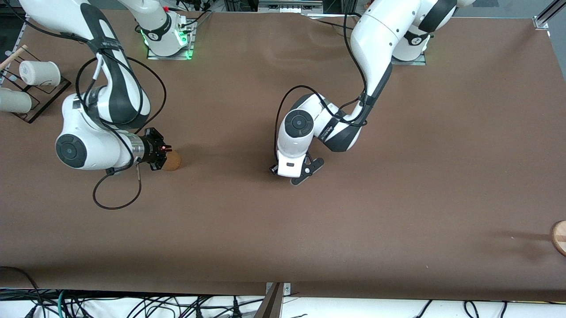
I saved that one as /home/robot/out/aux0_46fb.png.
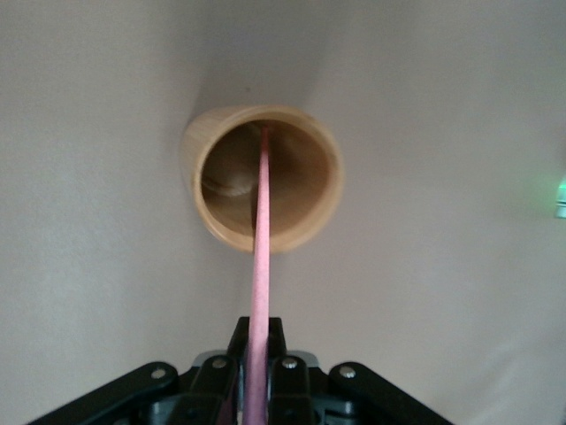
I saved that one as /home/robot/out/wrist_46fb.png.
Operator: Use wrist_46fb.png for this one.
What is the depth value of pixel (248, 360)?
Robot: 0.130 m
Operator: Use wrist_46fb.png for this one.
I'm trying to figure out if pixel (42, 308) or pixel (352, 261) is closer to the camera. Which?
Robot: pixel (42, 308)
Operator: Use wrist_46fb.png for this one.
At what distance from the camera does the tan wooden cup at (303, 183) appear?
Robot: 0.231 m
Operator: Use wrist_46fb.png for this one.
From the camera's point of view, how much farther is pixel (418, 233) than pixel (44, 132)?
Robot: 0.156 m
